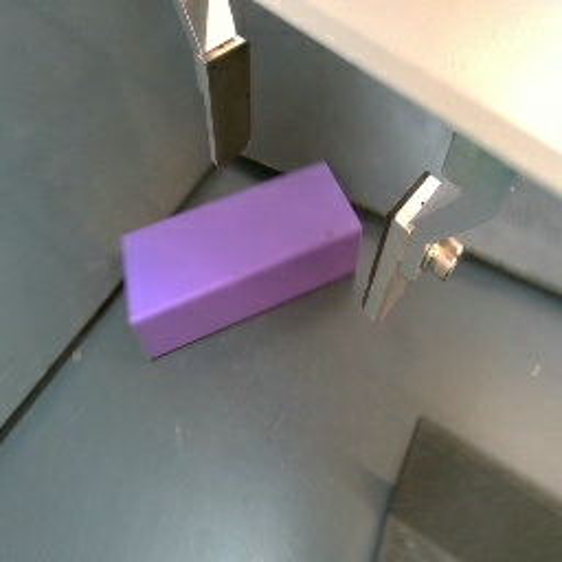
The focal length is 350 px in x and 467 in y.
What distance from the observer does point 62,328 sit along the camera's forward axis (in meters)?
0.223

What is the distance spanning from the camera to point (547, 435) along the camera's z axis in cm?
19.1

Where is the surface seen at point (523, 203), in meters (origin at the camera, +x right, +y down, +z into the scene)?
(0.167, -0.040, 0.228)

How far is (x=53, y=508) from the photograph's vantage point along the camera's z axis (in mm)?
185

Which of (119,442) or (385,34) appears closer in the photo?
(385,34)

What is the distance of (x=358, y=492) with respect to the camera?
182 millimetres

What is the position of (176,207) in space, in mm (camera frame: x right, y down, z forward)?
(-80, -47, 281)

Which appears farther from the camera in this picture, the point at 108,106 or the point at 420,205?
the point at 108,106

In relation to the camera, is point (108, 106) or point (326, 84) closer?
point (108, 106)

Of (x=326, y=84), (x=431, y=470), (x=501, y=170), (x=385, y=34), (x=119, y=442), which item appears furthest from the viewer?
(x=326, y=84)

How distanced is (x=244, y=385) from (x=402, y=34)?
0.176 meters

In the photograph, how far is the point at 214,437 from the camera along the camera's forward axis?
200 mm

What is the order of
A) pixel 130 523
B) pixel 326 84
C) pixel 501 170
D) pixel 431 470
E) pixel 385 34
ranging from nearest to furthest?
pixel 385 34, pixel 501 170, pixel 431 470, pixel 130 523, pixel 326 84

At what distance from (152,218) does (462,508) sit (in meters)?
0.242

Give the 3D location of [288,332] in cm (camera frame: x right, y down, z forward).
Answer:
(0.9, 2.5, 23.1)

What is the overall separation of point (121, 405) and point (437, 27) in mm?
215

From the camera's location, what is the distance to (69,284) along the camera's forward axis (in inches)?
8.97

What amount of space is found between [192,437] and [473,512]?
146mm

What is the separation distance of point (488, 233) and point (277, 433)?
0.579 feet

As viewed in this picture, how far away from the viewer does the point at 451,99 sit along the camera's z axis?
6.2cm

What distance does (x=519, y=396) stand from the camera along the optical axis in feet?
0.663

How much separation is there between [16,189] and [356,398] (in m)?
0.233

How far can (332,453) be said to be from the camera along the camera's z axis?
0.193 m
